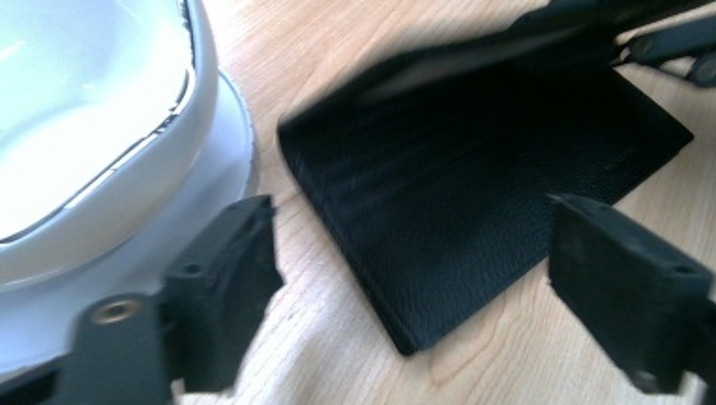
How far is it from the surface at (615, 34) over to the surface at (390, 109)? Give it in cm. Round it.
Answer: 10 cm
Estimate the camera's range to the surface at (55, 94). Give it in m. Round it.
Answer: 0.18 m
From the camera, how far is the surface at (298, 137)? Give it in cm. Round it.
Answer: 19 cm
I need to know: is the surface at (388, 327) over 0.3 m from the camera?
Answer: no
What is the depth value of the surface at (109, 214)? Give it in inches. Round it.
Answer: 4 in
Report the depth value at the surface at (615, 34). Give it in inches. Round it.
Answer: 7 in
